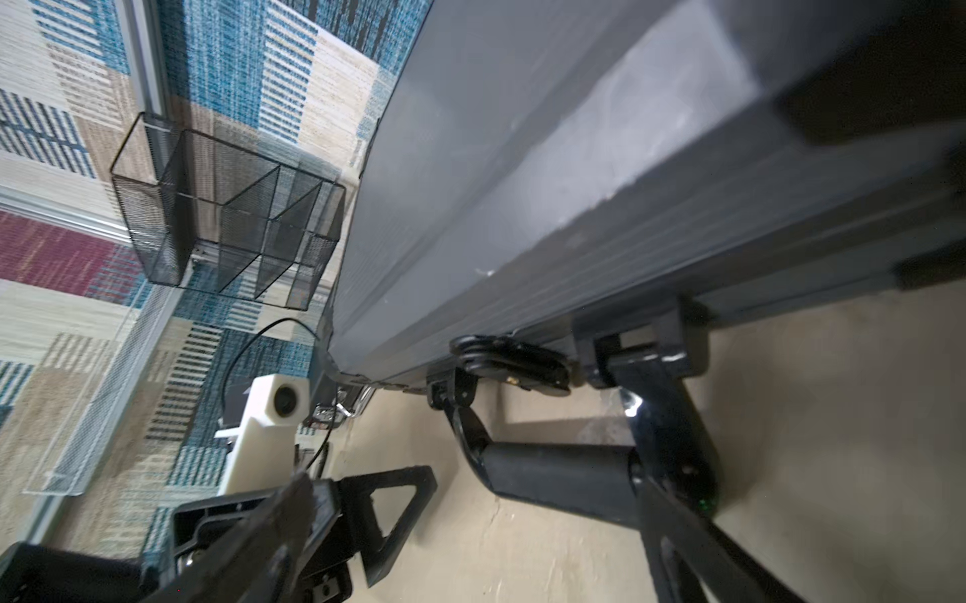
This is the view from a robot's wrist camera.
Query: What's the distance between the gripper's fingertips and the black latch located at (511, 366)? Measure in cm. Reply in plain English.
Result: From the end effector fingertips to the black latch located at (511, 366) it is 4.5 cm.
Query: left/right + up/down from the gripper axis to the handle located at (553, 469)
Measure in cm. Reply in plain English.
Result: The alignment correction needed for the handle located at (553, 469) in gripper coordinates is 2.9 cm right and 3.0 cm down.
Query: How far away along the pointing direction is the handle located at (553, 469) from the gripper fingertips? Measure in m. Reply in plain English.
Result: In the pointing direction, the distance still to close between the jaws and the handle located at (553, 469) is 0.031 m.
